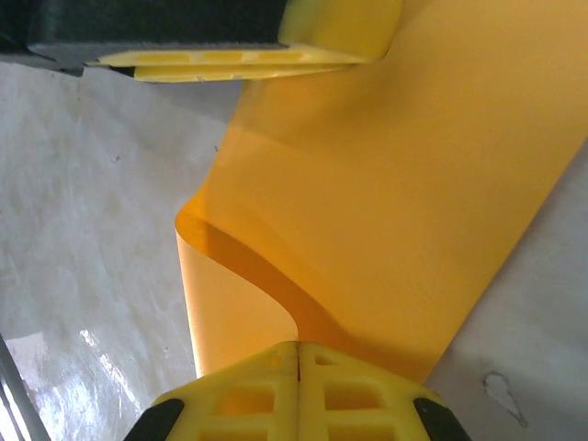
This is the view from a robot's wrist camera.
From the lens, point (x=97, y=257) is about 0.19 m away.
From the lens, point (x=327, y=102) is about 0.11 m away.
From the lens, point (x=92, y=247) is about 0.19 m away.
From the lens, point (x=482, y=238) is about 0.08 m away.
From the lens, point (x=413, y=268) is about 0.09 m away.
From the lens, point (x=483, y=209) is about 0.08 m away.
